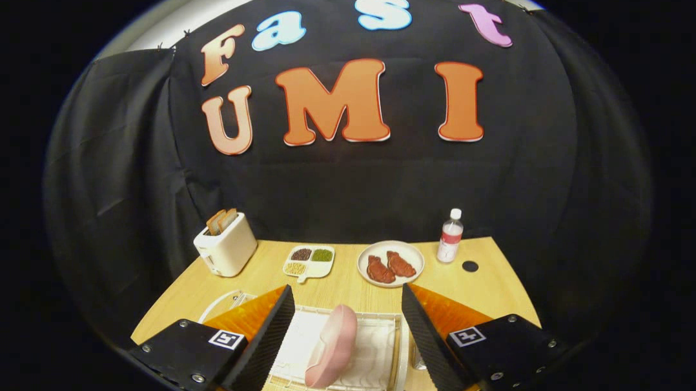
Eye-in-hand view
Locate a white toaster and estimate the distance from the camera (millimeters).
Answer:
226,244, 520 mm
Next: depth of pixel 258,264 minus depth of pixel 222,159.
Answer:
-140 mm
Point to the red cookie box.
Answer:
Red cookie box not visible
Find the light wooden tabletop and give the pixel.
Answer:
495,282
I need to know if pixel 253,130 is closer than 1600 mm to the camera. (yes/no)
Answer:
Yes
